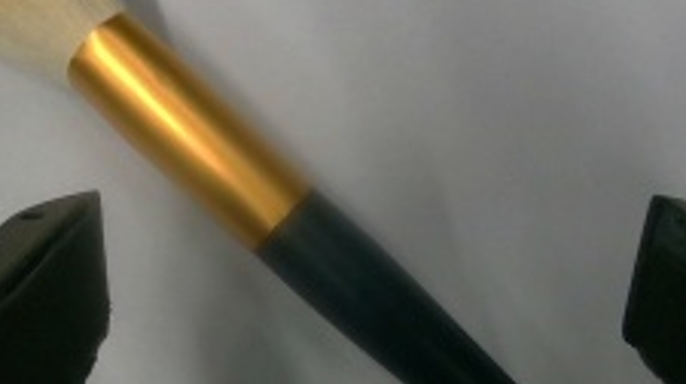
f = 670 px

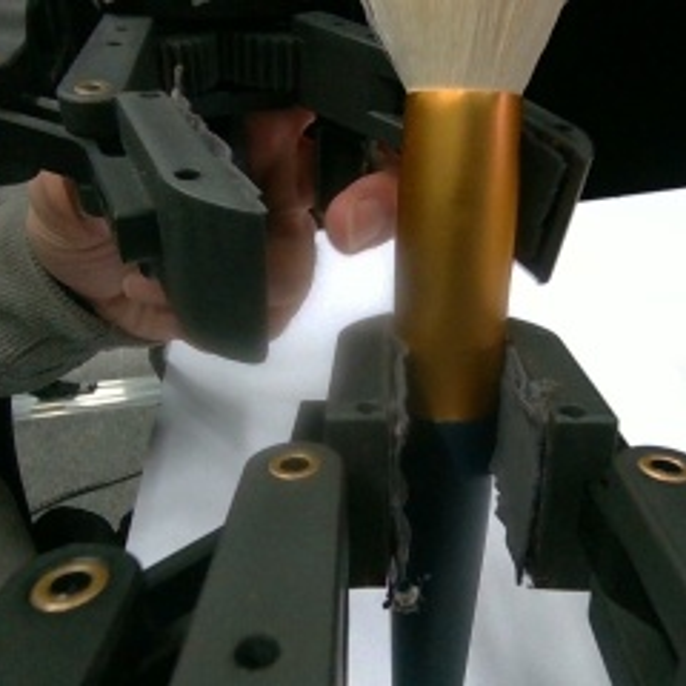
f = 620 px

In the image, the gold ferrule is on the right.
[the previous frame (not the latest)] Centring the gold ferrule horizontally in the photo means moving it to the right.
